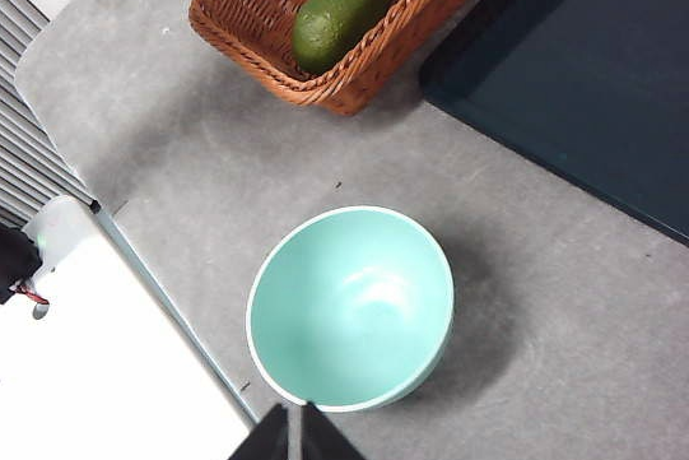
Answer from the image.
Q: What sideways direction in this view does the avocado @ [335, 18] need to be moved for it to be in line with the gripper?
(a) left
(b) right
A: a
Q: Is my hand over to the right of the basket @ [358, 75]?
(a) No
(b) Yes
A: a
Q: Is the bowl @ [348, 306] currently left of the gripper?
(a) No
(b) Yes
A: a
